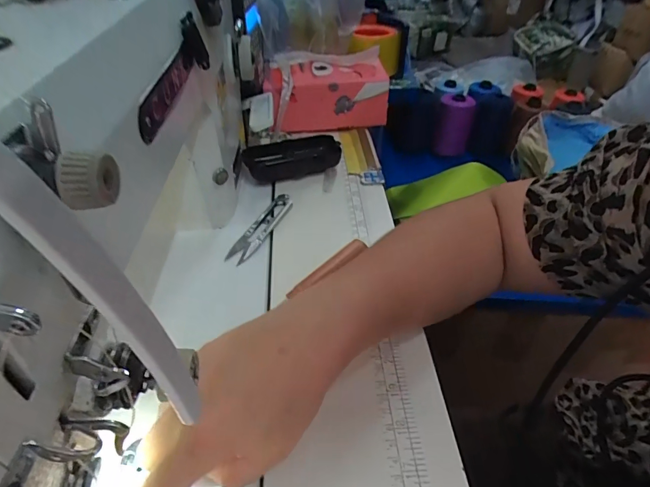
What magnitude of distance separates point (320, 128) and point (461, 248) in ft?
1.02

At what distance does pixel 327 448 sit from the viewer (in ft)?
0.84

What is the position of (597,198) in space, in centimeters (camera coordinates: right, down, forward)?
(17.8, -3.0, 26.9)

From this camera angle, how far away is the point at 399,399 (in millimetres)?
279

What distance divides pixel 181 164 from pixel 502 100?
0.74 m

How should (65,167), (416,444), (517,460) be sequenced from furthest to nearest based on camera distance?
(517,460) → (416,444) → (65,167)

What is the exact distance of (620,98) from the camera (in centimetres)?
170.2

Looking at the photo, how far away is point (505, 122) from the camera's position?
0.84 metres

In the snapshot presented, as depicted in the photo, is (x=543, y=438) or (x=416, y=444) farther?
(x=543, y=438)

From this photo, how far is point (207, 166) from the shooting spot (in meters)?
0.36

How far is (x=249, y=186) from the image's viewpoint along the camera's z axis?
1.511 ft

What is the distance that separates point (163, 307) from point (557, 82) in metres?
2.72

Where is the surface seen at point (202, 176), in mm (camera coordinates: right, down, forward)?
(-108, -59, 361)

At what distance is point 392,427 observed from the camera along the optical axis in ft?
0.87

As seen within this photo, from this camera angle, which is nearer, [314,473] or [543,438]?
[314,473]

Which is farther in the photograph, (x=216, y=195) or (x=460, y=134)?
(x=460, y=134)

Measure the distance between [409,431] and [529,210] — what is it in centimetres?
18.2

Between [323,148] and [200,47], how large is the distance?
0.24m

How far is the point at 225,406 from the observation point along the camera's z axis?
203 millimetres

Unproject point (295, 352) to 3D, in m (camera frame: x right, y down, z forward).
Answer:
(-0.016, 0.059, 0.221)

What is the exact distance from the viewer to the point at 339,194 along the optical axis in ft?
1.47

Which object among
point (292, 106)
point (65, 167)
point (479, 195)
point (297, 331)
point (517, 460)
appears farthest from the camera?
point (292, 106)

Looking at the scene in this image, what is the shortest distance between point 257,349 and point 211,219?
0.21 meters
